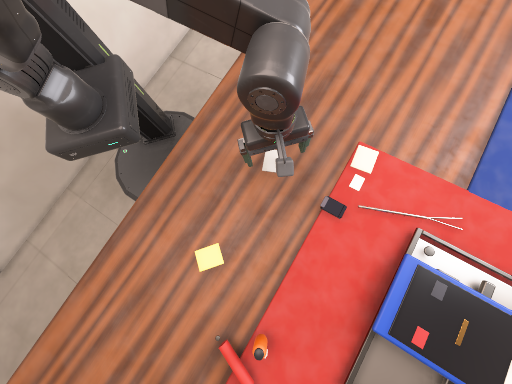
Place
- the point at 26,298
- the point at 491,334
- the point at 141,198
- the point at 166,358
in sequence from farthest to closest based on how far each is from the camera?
the point at 26,298, the point at 141,198, the point at 166,358, the point at 491,334

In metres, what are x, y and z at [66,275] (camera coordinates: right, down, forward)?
(-1.149, 0.506, 1.284)

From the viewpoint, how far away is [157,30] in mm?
1432

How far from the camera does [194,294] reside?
47.8cm

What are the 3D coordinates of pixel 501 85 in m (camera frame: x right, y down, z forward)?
(0.602, -0.261, 0.520)

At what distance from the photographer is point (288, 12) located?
0.765 feet

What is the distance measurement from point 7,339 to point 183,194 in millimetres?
1669

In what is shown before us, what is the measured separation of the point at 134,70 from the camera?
4.697 ft

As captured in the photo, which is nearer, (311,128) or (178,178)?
(311,128)

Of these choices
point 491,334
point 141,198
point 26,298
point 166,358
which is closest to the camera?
point 491,334

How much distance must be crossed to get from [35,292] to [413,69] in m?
2.103

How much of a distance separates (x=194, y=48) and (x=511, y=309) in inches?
78.98

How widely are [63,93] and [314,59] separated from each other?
670mm

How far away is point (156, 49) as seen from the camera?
58.78 inches

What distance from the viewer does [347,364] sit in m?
0.412

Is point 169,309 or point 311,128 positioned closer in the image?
point 311,128

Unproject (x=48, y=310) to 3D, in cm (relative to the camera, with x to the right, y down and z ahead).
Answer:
(-122.0, 69.7, 124.5)

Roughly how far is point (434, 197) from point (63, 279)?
183.1cm

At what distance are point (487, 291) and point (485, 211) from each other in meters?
0.165

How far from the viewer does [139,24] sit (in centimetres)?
131.6

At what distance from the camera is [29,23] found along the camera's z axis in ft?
1.241

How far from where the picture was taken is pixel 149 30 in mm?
1387

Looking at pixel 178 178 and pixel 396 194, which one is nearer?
pixel 396 194
